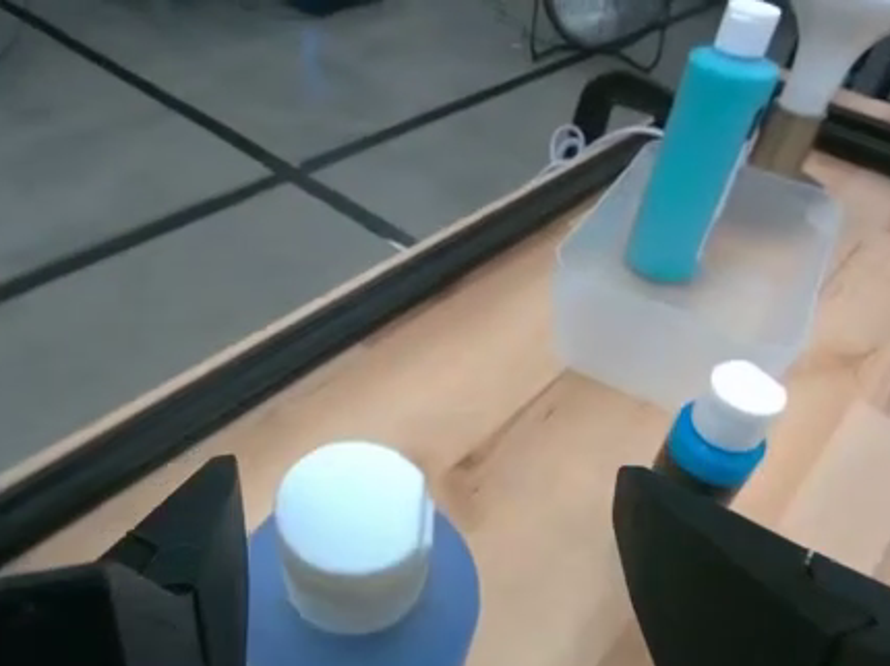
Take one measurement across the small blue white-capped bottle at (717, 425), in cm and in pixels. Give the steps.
True size ≈ 3.2 cm
Edges: (683, 408), (764, 448)
Size in the image = √((764 − 683)² + (448 − 408)²) = 90 px
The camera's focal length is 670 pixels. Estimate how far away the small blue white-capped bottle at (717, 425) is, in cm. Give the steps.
Depth = focal length × true size / size in the image = 670 × 3.2 / 90 = 23.8 cm
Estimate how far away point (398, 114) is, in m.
2.50
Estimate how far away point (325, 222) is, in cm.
196.2
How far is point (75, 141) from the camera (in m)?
2.19
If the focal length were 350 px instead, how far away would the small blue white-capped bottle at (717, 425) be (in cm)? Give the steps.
Depth = focal length × true size / size in the image = 350 × 3.2 / 90 = 12.4 cm
